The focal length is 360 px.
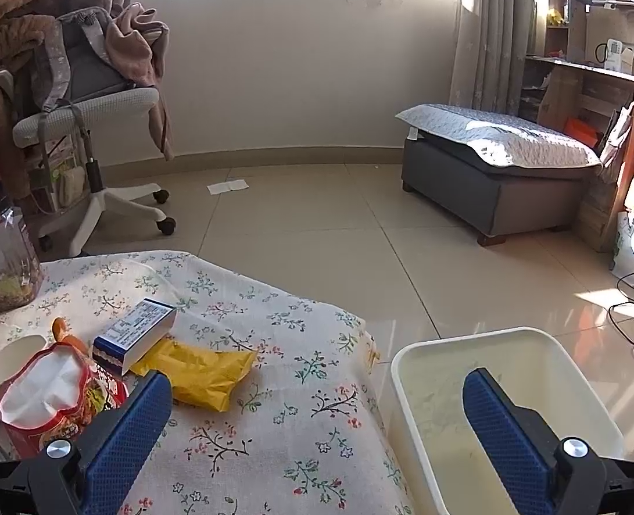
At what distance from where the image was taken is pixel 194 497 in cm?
21.3

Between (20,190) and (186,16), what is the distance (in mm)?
1111

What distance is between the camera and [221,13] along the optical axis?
1389mm

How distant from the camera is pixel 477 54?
132.2 cm

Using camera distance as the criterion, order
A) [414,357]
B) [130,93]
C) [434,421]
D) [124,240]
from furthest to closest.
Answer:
[124,240] > [130,93] > [434,421] > [414,357]

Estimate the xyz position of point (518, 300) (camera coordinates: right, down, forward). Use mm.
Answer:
(535, 110, 841)

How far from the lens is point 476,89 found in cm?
142.4

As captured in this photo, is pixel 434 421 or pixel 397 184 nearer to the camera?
pixel 434 421

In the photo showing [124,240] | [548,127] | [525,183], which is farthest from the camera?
[548,127]

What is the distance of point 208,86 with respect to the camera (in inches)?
62.30

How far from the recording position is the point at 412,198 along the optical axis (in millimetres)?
1416

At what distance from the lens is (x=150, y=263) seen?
0.504 meters

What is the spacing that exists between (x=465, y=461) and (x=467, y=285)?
1.798 ft

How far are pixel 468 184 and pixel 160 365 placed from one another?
3.499 ft

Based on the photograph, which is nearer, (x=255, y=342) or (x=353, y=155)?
(x=255, y=342)

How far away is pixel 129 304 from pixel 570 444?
472 millimetres

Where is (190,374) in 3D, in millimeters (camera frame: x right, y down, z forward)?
(-118, 108, 306)

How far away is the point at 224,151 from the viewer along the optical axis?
174.9cm

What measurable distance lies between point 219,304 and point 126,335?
13.6cm

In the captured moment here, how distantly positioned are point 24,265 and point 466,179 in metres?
1.193

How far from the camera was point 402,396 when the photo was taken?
305 millimetres

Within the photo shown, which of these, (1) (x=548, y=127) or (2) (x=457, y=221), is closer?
(2) (x=457, y=221)

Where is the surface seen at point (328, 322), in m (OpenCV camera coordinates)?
(0.012, 0.073, 0.396)
